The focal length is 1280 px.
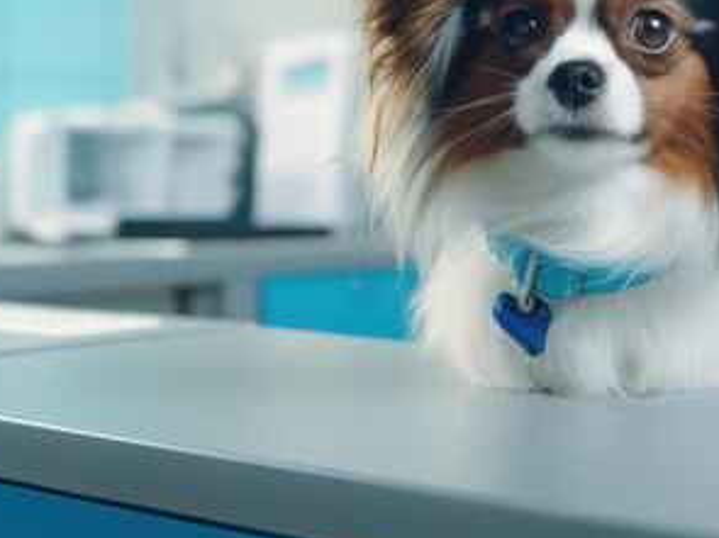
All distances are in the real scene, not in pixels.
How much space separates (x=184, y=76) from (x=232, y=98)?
0.57 m

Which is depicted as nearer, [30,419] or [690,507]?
[690,507]

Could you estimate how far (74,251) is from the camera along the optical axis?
2.57 m

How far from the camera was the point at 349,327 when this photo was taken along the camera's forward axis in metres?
2.75

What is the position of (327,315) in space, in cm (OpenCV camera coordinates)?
(-6, 10, 271)

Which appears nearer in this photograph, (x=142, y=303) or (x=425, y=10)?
(x=425, y=10)

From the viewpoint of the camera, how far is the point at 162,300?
8.31 feet

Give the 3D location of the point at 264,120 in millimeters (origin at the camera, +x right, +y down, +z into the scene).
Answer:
(-257, -405, 3498)

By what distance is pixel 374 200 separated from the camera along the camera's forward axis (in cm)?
94

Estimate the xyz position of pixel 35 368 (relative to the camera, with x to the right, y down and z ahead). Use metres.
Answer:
(-0.23, 0.07, 0.95)

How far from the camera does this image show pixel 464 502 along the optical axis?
562 millimetres

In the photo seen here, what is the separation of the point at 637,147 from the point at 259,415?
0.28 meters

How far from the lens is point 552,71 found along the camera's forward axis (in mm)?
774

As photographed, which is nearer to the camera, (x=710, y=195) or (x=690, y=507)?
(x=690, y=507)

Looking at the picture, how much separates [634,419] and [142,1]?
437 centimetres

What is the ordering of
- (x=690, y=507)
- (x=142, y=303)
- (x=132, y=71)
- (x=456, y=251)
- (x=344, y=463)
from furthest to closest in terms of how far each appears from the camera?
(x=132, y=71) > (x=142, y=303) > (x=456, y=251) > (x=344, y=463) > (x=690, y=507)

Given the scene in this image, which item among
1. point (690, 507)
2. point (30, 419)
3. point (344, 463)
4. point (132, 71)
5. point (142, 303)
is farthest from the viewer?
point (132, 71)

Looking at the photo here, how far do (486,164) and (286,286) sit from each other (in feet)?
5.94

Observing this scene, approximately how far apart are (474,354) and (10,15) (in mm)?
4606

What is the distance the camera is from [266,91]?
3505mm

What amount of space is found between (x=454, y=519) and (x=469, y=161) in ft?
1.08

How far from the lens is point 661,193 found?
795 mm

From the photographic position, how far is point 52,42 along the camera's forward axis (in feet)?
17.1
